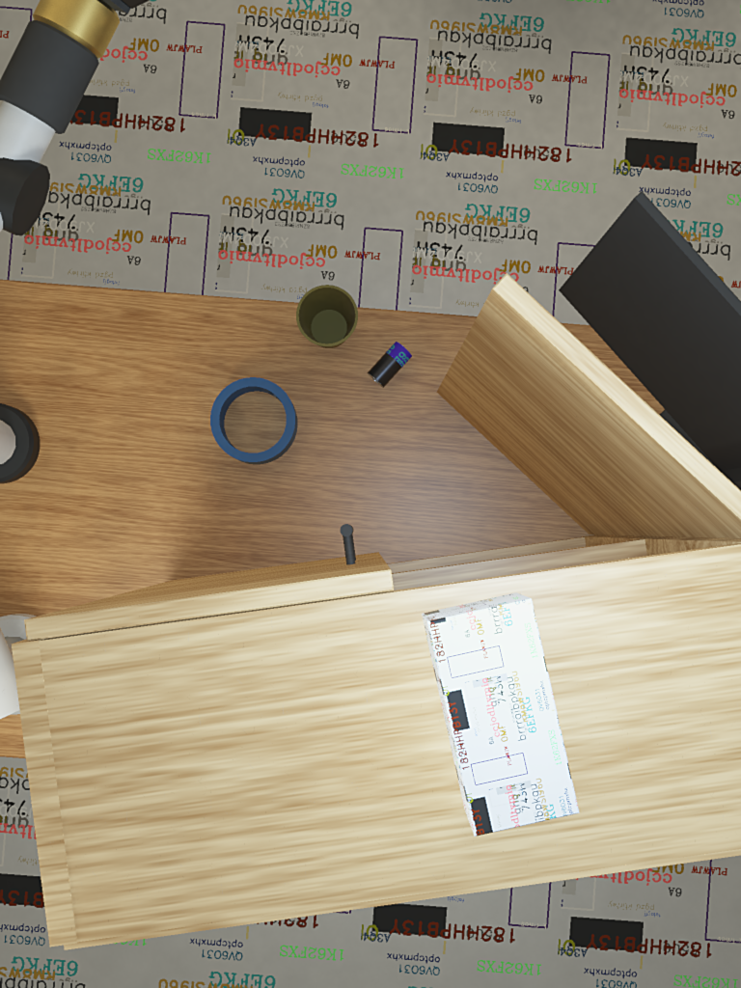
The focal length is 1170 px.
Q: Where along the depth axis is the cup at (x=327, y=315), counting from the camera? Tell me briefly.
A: I'd estimate 1.37 meters.
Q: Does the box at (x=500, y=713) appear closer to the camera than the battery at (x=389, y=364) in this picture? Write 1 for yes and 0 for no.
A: 1
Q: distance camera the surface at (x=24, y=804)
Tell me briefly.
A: It's about 2.19 meters away.
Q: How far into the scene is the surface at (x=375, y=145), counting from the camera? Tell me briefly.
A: Roughly 2.23 meters from the viewpoint.
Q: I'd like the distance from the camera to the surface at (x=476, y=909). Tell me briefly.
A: Close to 2.19 meters.
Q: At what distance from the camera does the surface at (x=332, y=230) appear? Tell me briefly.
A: 2.23 meters from the camera.
